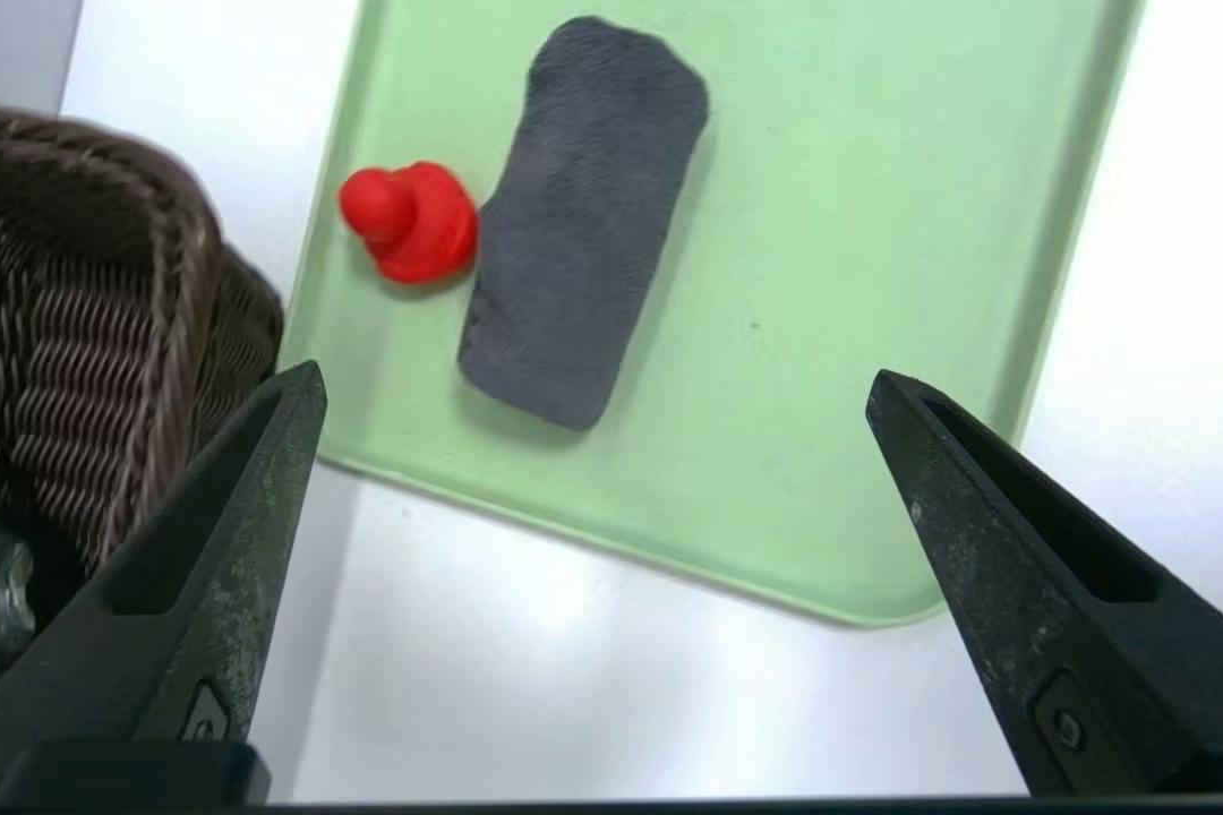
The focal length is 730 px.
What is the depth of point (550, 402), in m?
0.236
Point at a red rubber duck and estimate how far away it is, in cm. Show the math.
Location: (408, 211)
Edges: (379, 167), (451, 273)
Apparent size = √((451 - 379)² + (273 - 167)²) = 128 px
Real size ≈ 4.5 cm
Depth = focal length · real size / apparent size = 730 · 4.5 / 128 = 25.7 cm
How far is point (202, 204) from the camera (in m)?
0.214
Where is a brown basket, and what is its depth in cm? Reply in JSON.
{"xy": [51, 324], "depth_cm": 34.3}
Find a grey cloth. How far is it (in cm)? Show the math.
Location: (615, 117)
Edges: (494, 193), (662, 250)
Apparent size = √((662 - 494)² + (250 - 193)²) = 177 px
Real size ≈ 5.7 cm
Depth = focal length · real size / apparent size = 730 · 5.7 / 177 = 23.5 cm
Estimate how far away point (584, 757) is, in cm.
27.3
